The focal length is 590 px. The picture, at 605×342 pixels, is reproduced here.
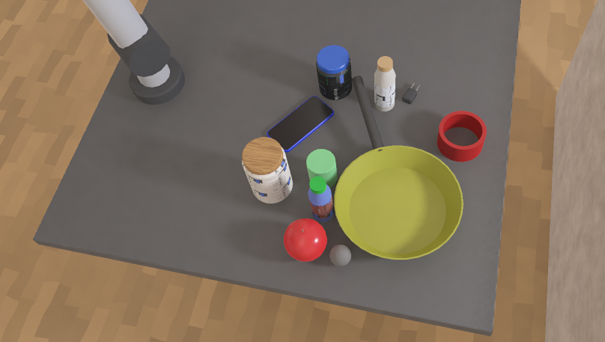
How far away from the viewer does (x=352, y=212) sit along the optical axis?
1.15 meters

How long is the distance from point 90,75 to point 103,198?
1281 mm

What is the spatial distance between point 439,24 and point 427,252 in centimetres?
58.7

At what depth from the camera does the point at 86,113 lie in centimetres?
226.0

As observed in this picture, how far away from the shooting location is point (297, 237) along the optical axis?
41.69 inches

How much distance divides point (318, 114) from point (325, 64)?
115 millimetres

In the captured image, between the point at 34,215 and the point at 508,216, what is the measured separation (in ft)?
5.27

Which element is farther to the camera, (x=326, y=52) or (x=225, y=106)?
(x=225, y=106)

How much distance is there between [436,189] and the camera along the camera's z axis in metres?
1.15

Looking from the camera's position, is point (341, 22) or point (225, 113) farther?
point (341, 22)

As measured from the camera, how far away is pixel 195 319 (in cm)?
180.9

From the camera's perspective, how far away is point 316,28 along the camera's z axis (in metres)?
1.40

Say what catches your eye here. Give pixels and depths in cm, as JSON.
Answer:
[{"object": "ball", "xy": [340, 255], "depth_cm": 106.9}, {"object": "charger", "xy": [409, 95], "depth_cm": 125.1}, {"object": "phone", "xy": [300, 123], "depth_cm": 125.9}]

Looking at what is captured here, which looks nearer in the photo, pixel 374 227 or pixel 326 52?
pixel 374 227

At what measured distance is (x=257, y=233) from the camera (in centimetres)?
115.2

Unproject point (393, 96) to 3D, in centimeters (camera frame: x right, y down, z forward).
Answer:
(19.0, -15.7, 122.6)

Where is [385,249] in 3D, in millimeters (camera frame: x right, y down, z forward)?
(156, 148, 1101)

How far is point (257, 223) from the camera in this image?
1162mm
